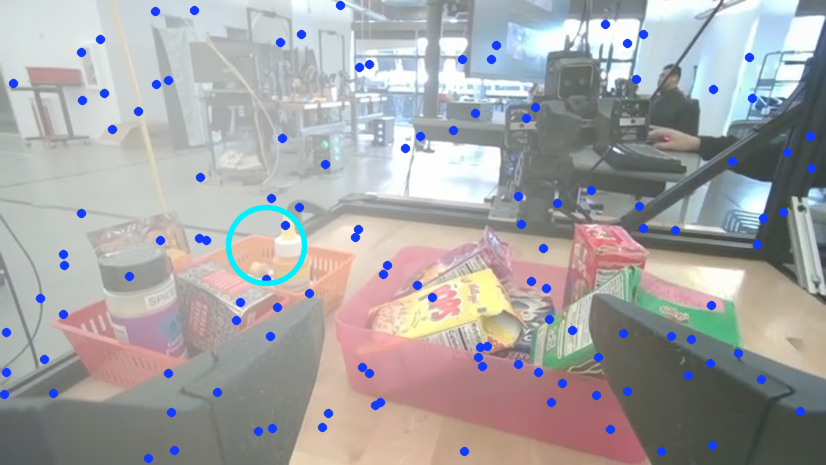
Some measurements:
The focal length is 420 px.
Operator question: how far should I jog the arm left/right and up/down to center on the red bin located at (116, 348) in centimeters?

24 cm to the left / 13 cm down

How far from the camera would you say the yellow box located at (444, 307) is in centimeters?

34 cm

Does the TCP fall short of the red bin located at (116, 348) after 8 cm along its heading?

Yes

